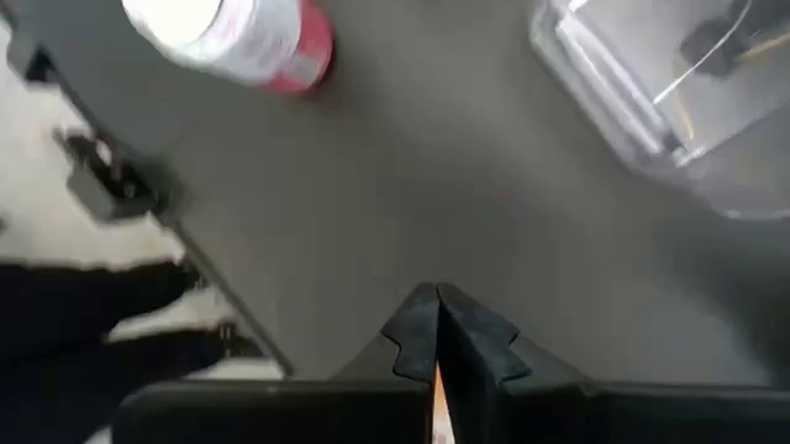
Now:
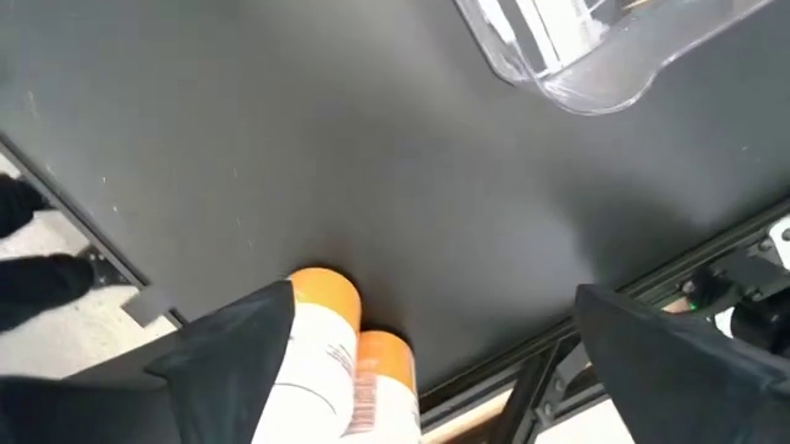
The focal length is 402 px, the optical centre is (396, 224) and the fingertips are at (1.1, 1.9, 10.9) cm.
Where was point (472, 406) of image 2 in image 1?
out of view
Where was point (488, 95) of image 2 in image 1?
[617, 191]
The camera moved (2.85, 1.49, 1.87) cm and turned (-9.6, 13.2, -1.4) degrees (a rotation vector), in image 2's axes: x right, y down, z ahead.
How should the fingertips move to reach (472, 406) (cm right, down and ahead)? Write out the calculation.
Match in image 1: out of view, so can't triangulate
Depth ≈ 33.0 cm
Right of the camera ≈ 6.3 cm
Down from the camera ≈ 15.1 cm
Offset = (right, down, depth) - fingertips = (6.3, 15.1, 33.0) - (1.1, 1.9, 10.9) = (5.2, 13.2, 22.1) cm
Between the fingers? no
